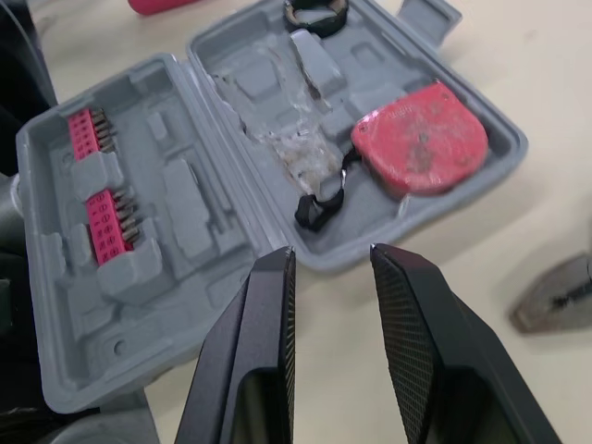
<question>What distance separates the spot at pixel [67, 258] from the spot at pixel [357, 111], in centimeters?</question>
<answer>18.3 cm.</answer>
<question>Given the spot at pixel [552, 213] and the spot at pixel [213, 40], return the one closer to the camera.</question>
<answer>The spot at pixel [552, 213].</answer>
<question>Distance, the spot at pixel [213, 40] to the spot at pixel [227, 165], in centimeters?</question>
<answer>11.3 cm.</answer>
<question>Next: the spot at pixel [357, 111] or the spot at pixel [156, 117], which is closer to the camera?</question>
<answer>The spot at pixel [357, 111].</answer>
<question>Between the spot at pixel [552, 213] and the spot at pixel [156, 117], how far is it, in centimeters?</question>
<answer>23.9 cm.</answer>
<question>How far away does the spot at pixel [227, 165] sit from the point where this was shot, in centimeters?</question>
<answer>20.5 cm.</answer>
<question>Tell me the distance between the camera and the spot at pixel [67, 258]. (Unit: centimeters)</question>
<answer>20.1 cm.</answer>
